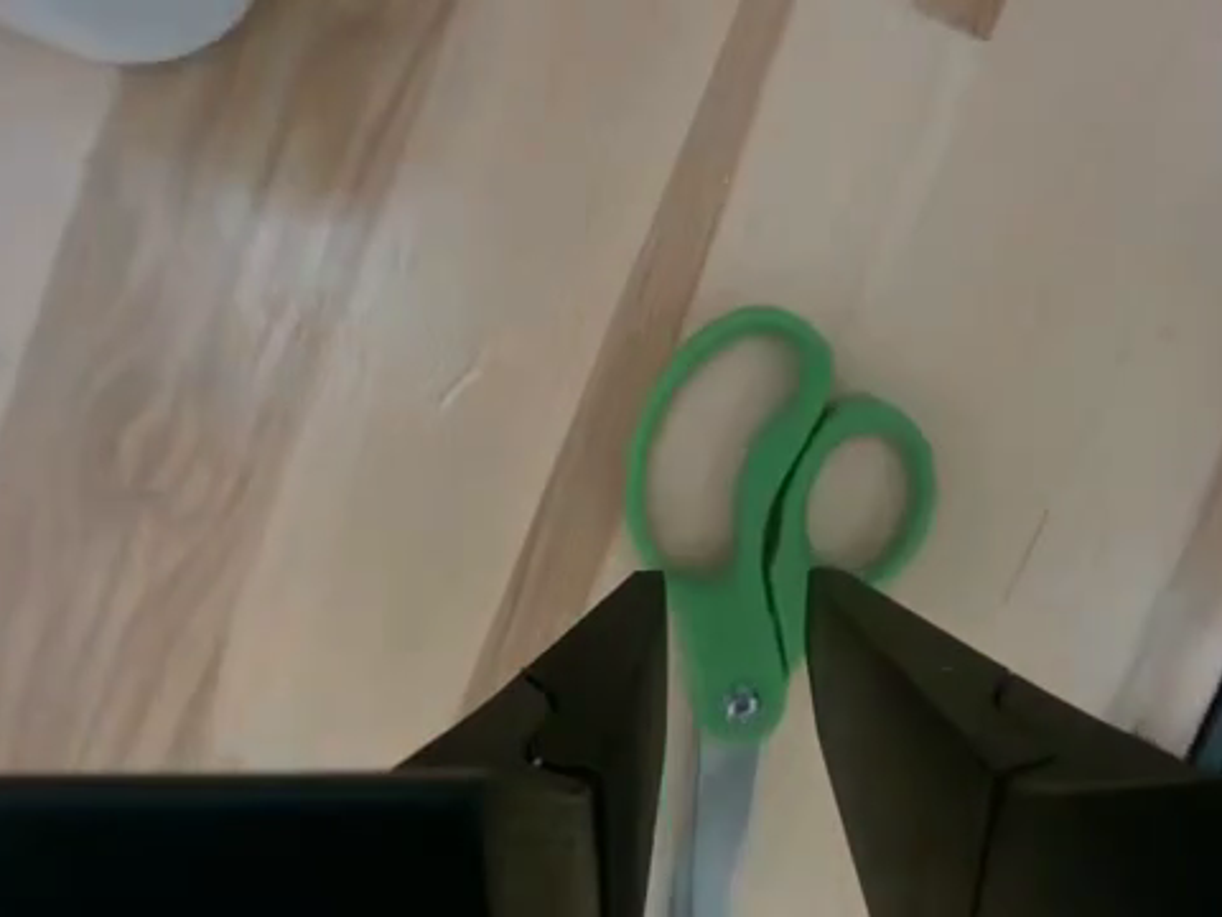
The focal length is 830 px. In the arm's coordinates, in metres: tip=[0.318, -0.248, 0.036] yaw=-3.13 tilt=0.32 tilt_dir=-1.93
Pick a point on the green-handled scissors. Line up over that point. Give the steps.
Green-handled scissors: pixel (737, 602)
Going straight down, the gripper lands at: (697, 554)
Offset right in the picture: about 0.007 m
Offset up in the picture: about -0.009 m
Picture right, in the arm's axes = (cos(yaw), sin(yaw)) = (cos(-3.13), sin(-3.13)) = (-1.000, -0.012)
Picture up, in the arm's axes = (-sin(yaw), cos(yaw)) = (0.012, -1.000)
Move = offset right * picture right + offset up * picture up = 0.007 * (-1.000, -0.012) + (-0.009) * (0.012, -1.000) = (-0.007, 0.009) m
New position = tip + move = (0.318, -0.248) + (-0.007, 0.009) = (0.311, -0.239) m
Distance to move = sqrt((-0.007)^2 + 0.009^2) = 0.011 m
Already lined up (within 0.02 m)? 0.011 < 0.02, so yes
